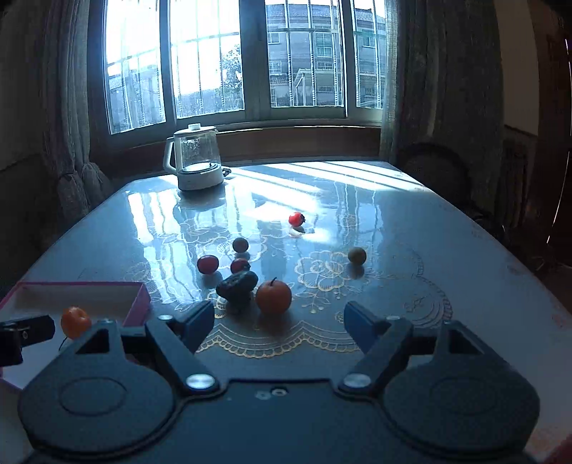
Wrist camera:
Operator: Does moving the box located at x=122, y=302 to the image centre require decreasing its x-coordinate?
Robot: no
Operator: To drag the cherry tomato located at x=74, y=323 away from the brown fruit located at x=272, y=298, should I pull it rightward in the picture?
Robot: no
